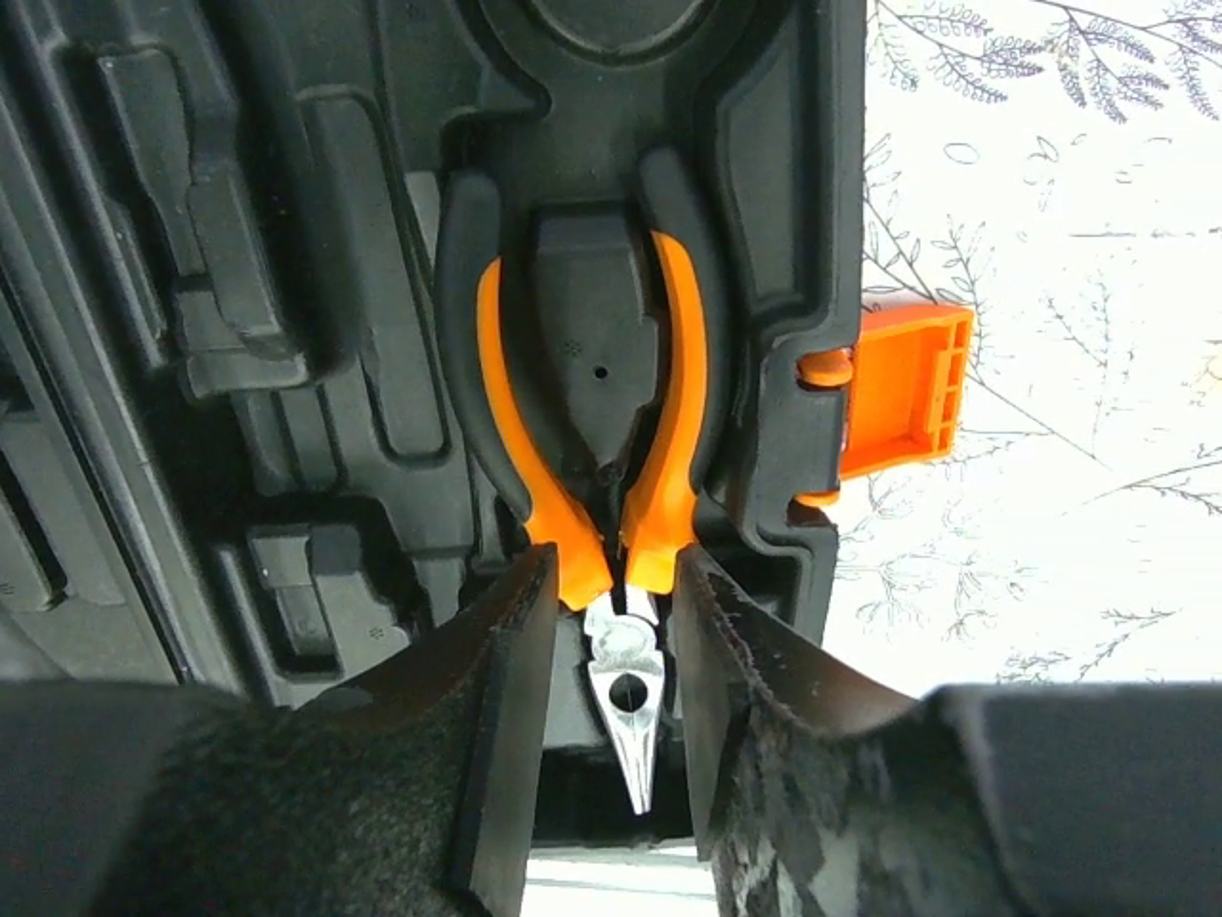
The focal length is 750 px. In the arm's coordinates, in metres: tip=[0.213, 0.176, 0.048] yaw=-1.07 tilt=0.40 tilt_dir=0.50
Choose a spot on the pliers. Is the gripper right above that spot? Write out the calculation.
Pliers: pixel (659, 505)
Going straight down, the gripper lands at: (615, 507)
Error right in the picture ≈ 0.010 m
Error up in the picture ≈ 0.004 m
Picture right, in the arm's axes = (cos(yaw), sin(yaw)) = (cos(-1.07), sin(-1.07)) = (0.480, -0.877)
Picture up, in the arm's axes = (-sin(yaw), cos(yaw)) = (0.877, 0.480)
Move = error right × picture right + error up × picture up = 0.010 × (0.480, -0.877) + 0.004 × (0.877, 0.480) = (0.008, -0.007) m
Target = tip + move = (0.213, 0.176) + (0.008, -0.007) = (0.221, 0.169) m
Length of the move = √(0.008² + (-0.007)²) = 0.011 m
Lined up (within 0.02 m)? 0.011 < 0.02, so yes
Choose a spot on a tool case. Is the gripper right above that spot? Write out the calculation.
Tool case: pixel (249, 505)
Going straight down, the gripper lands at: (615, 507)
Error right in the picture ≈ -0.088 m
Error up in the picture ≈ -0.004 m
Picture right, in the arm's axes = (cos(yaw), sin(yaw)) = (cos(-1.07), sin(-1.07)) = (0.480, -0.877)
Picture up, in the arm's axes = (-sin(yaw), cos(yaw)) = (0.877, 0.480)
Move = error right × picture right + error up × picture up = -0.088 × (0.480, -0.877) + (-0.004) × (0.877, 0.480) = (-0.046, 0.075) m
Target = tip + move = (0.213, 0.176) + (-0.046, 0.075) = (0.167, 0.251) m
Length of the move = √((-0.046)² + 0.075²) = 0.088 m
Lined up (within 0.02 m)? 0.088 ≥ 0.02, so no
